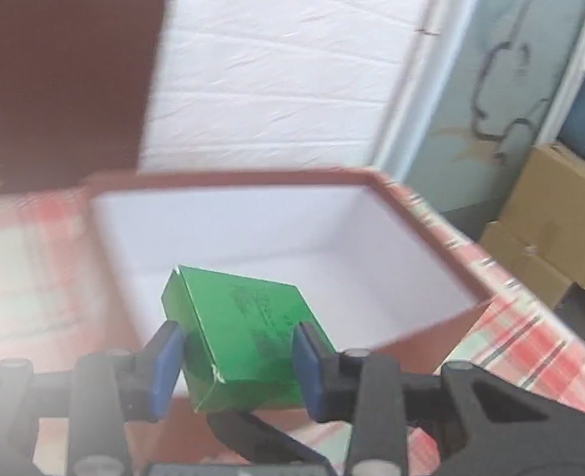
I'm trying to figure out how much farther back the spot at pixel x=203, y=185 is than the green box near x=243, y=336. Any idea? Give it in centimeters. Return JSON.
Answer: {"estimate_cm": 21.9}
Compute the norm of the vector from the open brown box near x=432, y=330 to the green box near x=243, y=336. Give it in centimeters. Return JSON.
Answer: {"estimate_cm": 20.5}
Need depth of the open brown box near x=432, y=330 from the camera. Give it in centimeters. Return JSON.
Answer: {"estimate_cm": 30.5}
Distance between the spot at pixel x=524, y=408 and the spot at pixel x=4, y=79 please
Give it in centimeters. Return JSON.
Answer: {"estimate_cm": 43.7}
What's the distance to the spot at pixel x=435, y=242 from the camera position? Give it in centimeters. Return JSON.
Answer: {"estimate_cm": 39.9}
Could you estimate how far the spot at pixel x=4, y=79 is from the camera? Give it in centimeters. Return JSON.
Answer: {"estimate_cm": 34.5}
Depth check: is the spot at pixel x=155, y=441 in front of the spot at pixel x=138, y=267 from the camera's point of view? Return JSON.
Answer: {"estimate": true}
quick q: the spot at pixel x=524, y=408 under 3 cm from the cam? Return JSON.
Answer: {"estimate": false}
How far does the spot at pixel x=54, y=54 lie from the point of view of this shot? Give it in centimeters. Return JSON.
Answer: {"estimate_cm": 36.6}
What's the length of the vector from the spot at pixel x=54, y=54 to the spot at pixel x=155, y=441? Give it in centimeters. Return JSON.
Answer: {"estimate_cm": 34.4}
